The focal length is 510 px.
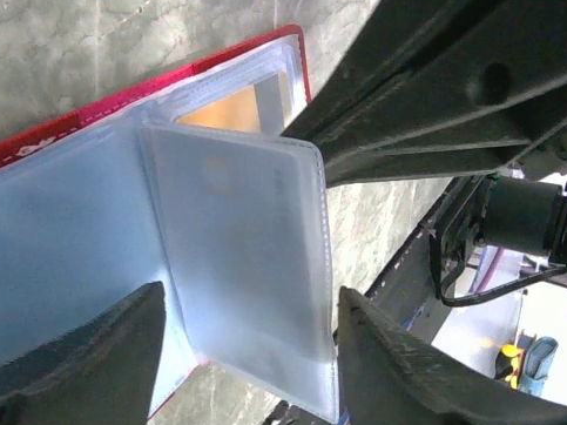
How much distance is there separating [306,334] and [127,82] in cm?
8.6

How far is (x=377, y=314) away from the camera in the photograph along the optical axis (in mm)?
117

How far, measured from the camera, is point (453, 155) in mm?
158

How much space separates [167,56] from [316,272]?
8.1 centimetres

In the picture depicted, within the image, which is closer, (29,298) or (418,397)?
(418,397)

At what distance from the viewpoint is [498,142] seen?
13.9cm

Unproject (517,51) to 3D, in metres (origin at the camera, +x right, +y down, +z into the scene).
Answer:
(0.044, -0.030, 0.097)

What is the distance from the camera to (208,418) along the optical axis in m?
0.206

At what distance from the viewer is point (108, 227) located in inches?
5.25

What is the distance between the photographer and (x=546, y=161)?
0.148 metres

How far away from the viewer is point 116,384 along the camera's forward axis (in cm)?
10.0

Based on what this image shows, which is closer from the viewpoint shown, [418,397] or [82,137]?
[418,397]

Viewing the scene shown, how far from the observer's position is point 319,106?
5.25 inches

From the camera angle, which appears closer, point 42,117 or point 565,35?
point 565,35

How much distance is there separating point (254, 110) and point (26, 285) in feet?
0.299

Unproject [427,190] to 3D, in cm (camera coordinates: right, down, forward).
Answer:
(10.3, -1.5, 36.5)

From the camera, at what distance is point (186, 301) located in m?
0.161

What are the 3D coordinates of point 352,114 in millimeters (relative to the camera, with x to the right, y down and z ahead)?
(17, -24, 128)

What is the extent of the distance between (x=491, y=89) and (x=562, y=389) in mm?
1067

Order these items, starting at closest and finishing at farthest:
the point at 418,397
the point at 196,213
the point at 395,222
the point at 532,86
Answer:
the point at 418,397 < the point at 532,86 < the point at 196,213 < the point at 395,222

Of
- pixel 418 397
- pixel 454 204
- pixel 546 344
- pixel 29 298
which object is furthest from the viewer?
pixel 546 344

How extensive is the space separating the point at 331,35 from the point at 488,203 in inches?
10.43

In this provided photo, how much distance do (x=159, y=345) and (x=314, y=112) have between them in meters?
0.076
